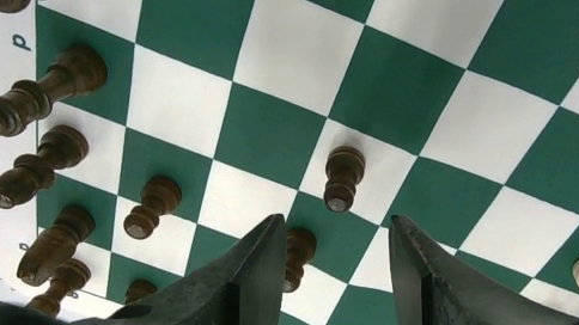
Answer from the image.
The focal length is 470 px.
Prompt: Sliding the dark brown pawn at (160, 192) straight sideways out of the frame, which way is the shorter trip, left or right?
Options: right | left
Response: left

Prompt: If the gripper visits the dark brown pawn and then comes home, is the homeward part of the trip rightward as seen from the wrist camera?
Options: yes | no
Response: yes

